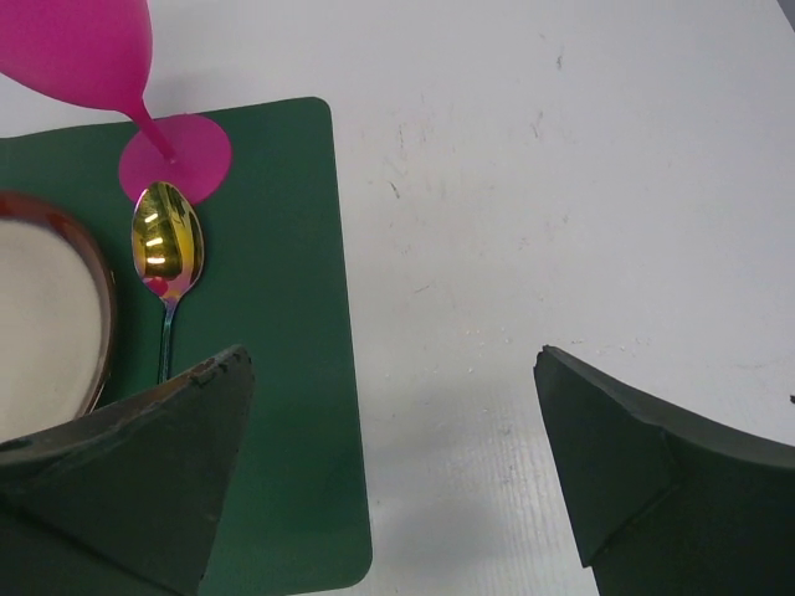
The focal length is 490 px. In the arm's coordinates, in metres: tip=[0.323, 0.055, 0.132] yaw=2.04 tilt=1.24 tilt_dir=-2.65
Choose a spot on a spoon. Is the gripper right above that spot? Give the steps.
Spoon: pixel (167, 230)
Going straight down, the gripper lands at: (409, 410)
Error right in the image ~ -0.134 m
Error up in the image ~ 0.094 m
Image right, in the arm's axes = (cos(yaw), sin(yaw)) = (cos(2.04), sin(2.04)) = (-0.452, 0.892)
Image up, in the arm's axes = (-sin(yaw), cos(yaw)) = (-0.892, -0.452)
Move = error right * image right + error up * image up = -0.134 * (-0.452, 0.892) + 0.094 * (-0.892, -0.452) = (-0.023, -0.162) m
Goal = tip + move = (0.323, 0.055) + (-0.023, -0.162) = (0.300, -0.107) m
Length of the move = sqrt((-0.023)**2 + (-0.162)**2) = 0.164 m
Lined up (within 0.02 m)? 0.164 >= 0.02, so no
